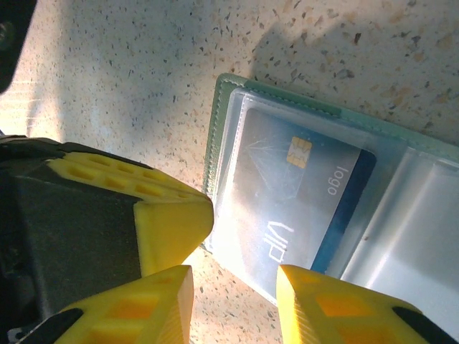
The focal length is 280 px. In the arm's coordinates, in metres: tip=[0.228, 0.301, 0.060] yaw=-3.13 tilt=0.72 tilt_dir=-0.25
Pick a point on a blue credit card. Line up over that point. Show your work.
Blue credit card: pixel (301, 189)
Spot straight below the gripper: (294, 233)
Offset right in the image: about 0.002 m
Offset up in the image: about 0.021 m
Image right, in the arm's axes = (cos(yaw), sin(yaw)) = (cos(-3.13), sin(-3.13)) = (-1.000, -0.012)
Image up, in the arm's axes = (-sin(yaw), cos(yaw)) = (0.012, -1.000)
Move = offset right * image right + offset up * image up = 0.002 * (-1.000, -0.012) + 0.021 * (0.012, -1.000) = (-0.002, -0.021) m
New position = tip + move = (0.228, 0.301) + (-0.002, -0.021) = (0.226, 0.280) m
Distance to move = sqrt((-0.002)^2 + (-0.021)^2) = 0.021 m
Lined up already (within 0.02 m)? 0.021 >= 0.02, so no
